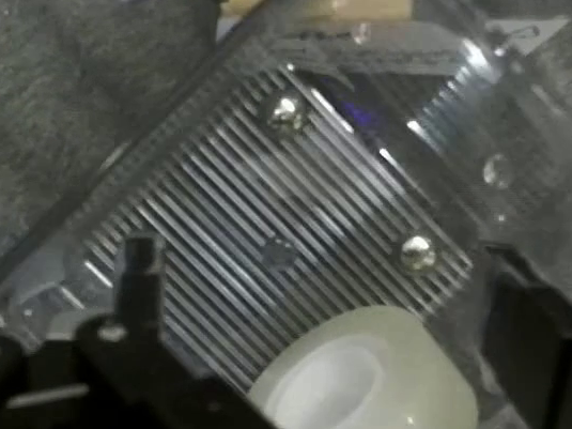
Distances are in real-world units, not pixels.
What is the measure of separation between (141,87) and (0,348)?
0.400ft

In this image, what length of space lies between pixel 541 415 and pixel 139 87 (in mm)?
135

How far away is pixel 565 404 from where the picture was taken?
0.141m

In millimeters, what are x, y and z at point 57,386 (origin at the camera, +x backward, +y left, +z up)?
(-114, 34, -26)

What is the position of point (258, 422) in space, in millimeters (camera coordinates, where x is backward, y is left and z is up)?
(-96, 4, -25)

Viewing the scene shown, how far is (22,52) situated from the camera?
22.0cm

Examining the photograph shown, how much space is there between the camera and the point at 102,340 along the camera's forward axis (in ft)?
0.384

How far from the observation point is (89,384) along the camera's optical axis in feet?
0.366

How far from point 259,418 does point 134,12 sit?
16.0 cm

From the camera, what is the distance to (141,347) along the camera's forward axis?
0.386ft

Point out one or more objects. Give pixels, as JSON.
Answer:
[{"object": "clear container", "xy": [247, 172]}, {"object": "sellotape", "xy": [418, 387]}]

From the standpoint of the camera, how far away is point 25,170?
0.212m

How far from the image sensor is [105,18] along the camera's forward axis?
0.225 m

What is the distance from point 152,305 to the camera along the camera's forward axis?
0.435ft
